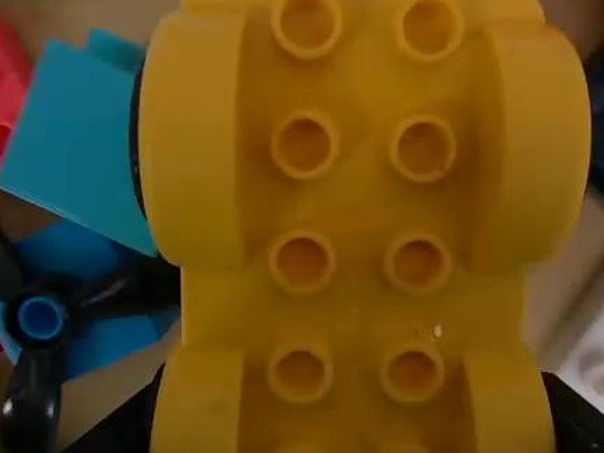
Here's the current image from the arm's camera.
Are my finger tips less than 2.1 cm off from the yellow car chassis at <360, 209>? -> No.
